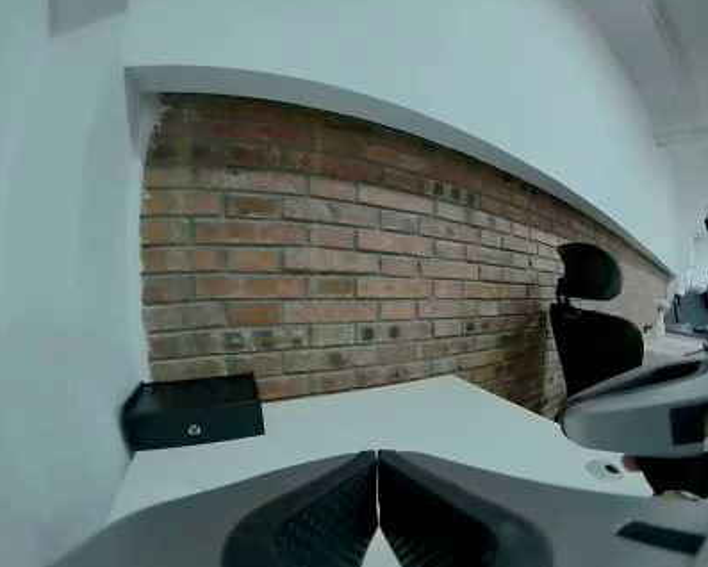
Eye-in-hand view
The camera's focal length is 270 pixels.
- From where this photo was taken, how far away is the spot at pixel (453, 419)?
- ~504 millimeters
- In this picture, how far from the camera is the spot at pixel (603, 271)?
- ~620 millimeters
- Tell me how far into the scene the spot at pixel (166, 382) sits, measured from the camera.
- ~478 millimeters
